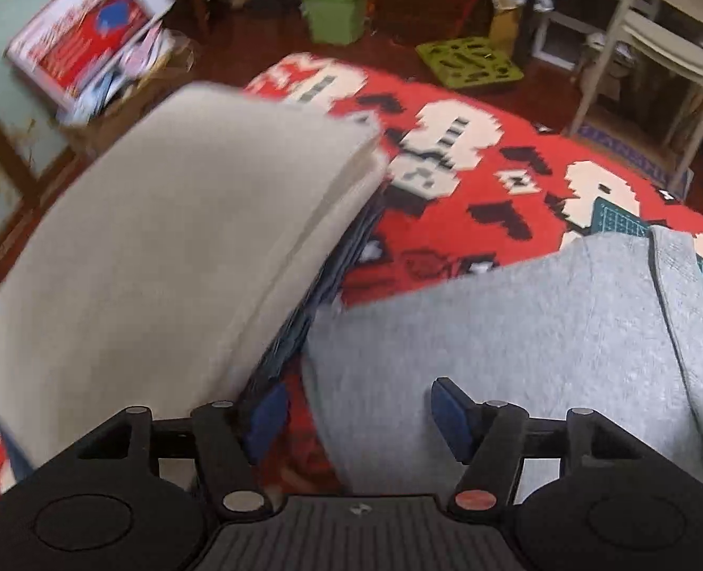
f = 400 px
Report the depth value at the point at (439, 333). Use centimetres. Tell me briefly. The point at (439, 333) is at a depth of 19.7 cm.
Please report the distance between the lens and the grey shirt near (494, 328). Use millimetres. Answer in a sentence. The grey shirt near (494, 328) appears at a camera distance of 196 mm.
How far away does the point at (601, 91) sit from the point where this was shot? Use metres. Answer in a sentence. The distance between the lens and the point at (601, 91) is 1.127 m.
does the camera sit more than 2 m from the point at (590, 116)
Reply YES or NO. NO
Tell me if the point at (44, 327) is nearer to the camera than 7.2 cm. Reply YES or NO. NO
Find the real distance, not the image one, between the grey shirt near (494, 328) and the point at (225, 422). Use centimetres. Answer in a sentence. The segment joining the grey shirt near (494, 328) and the point at (225, 422) has a length of 14.6 cm.
